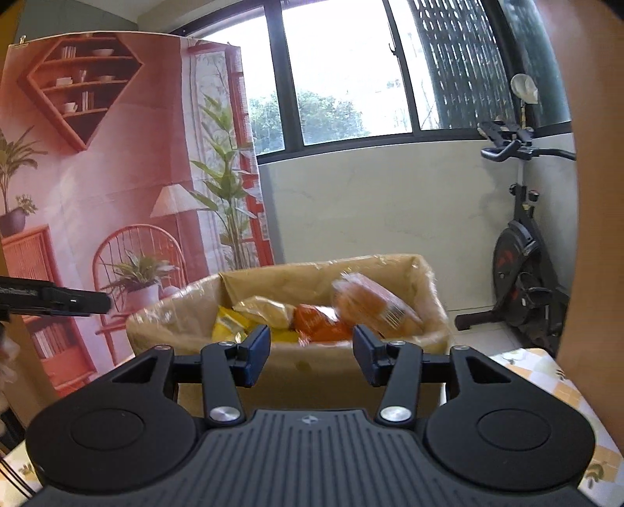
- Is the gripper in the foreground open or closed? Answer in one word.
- Open
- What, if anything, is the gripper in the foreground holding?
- The gripper isn't holding anything.
- Would the exercise bike near (523, 281) be more than 2 meters from the camera in this shot?
- Nope.
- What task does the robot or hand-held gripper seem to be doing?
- It seems to be picking packaged items out of a lined container or placing them into it.
